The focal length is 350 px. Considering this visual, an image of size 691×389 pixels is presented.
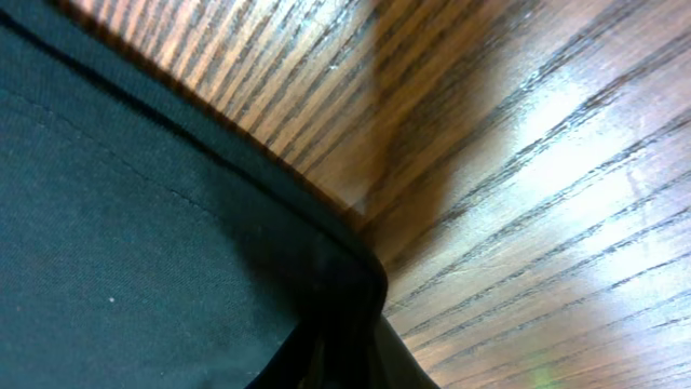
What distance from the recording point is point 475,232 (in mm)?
74

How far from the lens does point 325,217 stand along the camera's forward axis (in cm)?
7.5

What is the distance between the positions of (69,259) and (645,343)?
6.11 inches

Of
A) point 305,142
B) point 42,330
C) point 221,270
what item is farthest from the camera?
point 42,330

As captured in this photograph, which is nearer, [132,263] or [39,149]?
[39,149]

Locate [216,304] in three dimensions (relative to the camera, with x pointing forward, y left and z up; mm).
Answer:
(100, 36, -32)

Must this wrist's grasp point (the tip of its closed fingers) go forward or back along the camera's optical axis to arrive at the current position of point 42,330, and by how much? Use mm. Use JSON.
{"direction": "forward", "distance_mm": 30}

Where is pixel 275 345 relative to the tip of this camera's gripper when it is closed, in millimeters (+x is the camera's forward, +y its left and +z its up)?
(14, 20, -12)

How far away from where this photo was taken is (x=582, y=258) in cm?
7.5

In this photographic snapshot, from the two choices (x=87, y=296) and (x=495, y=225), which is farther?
(x=87, y=296)

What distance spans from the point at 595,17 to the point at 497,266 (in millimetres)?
51

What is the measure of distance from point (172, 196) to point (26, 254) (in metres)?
0.058

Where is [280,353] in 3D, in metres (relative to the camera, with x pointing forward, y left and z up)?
(0.065, 0.012, -0.030)

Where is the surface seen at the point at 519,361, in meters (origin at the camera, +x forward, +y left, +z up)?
(0.100, -0.051, -0.049)

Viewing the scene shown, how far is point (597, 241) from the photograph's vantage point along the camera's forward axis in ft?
0.235

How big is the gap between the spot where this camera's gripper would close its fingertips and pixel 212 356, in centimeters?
5.4

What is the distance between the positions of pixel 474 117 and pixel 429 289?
0.149 feet

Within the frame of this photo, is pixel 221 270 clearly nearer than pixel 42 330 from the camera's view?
Yes

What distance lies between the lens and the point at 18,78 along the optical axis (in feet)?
0.209

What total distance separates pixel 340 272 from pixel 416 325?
29 millimetres

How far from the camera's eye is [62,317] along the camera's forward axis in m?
0.117

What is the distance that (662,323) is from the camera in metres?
0.084

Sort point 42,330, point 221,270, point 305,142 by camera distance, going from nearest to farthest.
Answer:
point 305,142 < point 221,270 < point 42,330

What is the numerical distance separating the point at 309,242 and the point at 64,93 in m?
0.055

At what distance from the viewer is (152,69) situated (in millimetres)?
61

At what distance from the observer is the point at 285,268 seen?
8.6 cm

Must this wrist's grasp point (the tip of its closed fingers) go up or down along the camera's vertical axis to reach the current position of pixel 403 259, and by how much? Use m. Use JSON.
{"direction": "up", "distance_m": 0.019}
